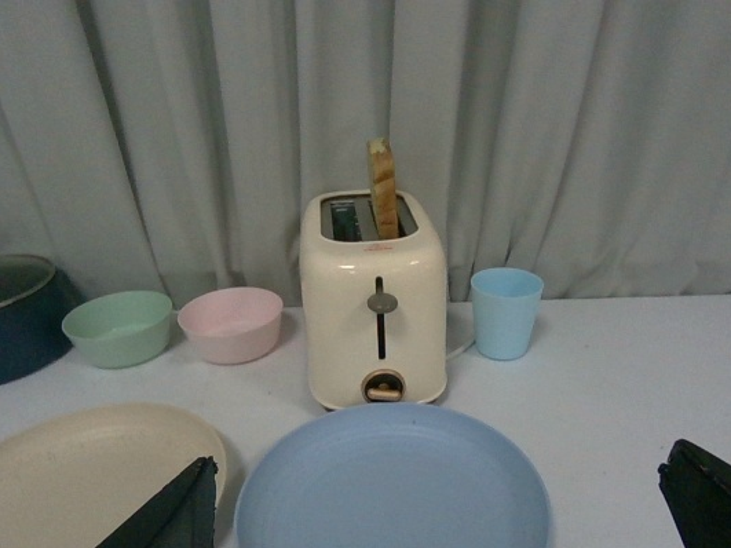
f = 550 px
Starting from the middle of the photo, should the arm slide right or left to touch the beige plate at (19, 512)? Left
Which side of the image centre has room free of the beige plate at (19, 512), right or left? Right
